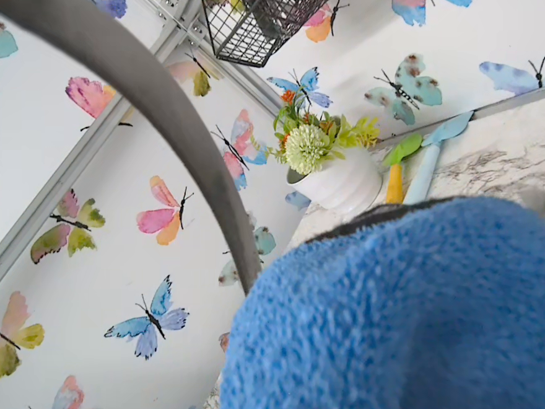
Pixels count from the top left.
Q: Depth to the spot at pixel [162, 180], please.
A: Around 0.801m
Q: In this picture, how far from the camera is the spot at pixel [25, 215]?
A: Around 0.656m
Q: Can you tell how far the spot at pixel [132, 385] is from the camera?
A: Around 0.748m
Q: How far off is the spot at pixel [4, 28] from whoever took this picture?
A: Around 0.716m
